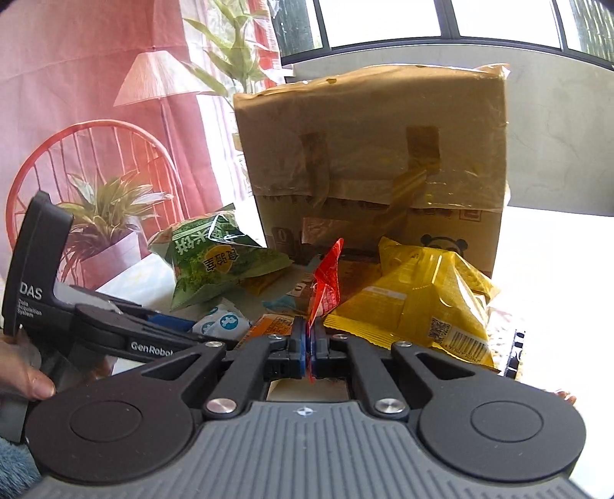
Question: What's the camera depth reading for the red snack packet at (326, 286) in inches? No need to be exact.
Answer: Roughly 5 inches

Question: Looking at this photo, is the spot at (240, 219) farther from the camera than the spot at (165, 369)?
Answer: Yes

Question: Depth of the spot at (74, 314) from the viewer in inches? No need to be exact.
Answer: Roughly 5 inches

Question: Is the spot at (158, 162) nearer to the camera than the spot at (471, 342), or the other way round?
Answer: The spot at (471, 342)

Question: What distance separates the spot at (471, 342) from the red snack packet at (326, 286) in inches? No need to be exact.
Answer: Roughly 4 inches

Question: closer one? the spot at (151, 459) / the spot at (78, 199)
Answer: The spot at (151, 459)

